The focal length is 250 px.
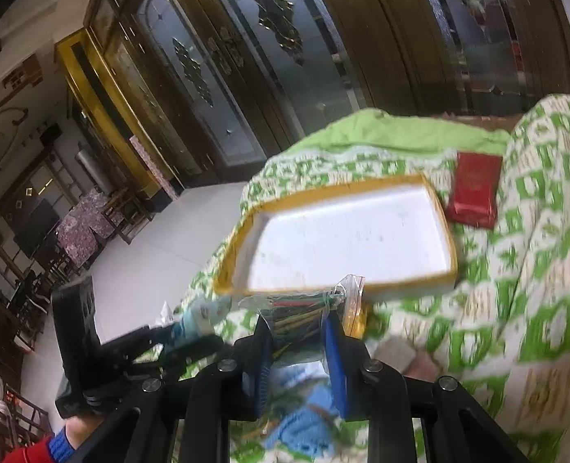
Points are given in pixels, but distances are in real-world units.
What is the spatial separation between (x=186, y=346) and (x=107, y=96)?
2959 millimetres

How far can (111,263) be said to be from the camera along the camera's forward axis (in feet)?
7.61

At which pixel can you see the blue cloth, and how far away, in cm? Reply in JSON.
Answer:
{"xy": [300, 423], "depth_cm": 16.2}

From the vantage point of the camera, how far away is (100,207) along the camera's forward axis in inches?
108.85

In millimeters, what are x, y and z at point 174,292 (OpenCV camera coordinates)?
(-661, 350, 1361)

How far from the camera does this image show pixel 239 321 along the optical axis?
319mm

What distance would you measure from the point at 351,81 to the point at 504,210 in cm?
102.4

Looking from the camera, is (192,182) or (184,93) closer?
(184,93)

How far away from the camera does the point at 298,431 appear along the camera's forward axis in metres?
0.16

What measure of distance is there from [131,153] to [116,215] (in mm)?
818

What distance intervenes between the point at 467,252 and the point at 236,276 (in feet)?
1.02

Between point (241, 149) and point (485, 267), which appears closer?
point (485, 267)

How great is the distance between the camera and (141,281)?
1.66 m

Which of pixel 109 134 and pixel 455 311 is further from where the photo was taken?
pixel 109 134

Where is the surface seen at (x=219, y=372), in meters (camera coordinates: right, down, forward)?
(-0.022, 0.045, 0.069)

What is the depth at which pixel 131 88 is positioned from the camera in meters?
1.86

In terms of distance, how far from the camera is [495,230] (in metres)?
0.19

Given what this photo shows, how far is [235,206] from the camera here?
1.76 metres
